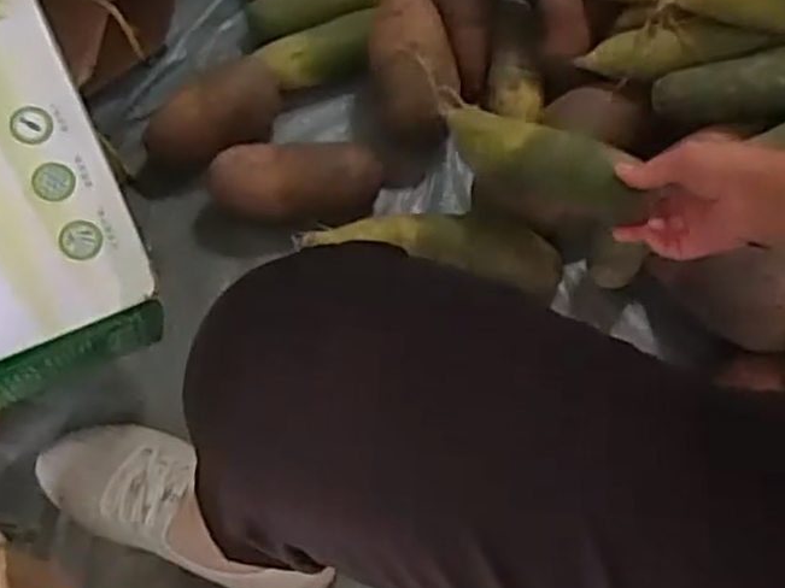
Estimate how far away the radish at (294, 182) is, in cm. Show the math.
Edges: (206, 183), (383, 181)
True span ~ 16.0 cm
Span in the image = sqrt((383 - 206)**2 + (183 - 181)**2) = 177 px
Focal length ~ 870 px
Depth = focal length * true span / span in the image = 870 * 16.0 / 177 = 78.6 cm
